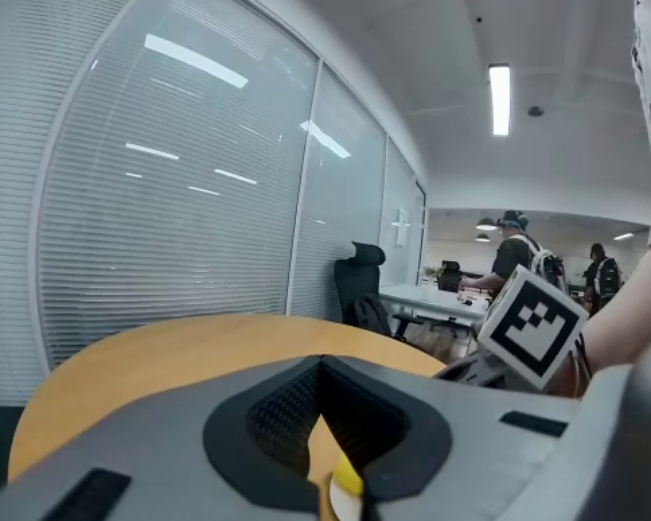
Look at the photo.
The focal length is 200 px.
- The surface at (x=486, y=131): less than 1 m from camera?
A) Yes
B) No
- B) No
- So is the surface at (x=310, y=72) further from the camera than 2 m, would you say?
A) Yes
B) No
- B) No
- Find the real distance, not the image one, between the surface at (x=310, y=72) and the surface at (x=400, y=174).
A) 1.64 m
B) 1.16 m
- A) 1.64 m
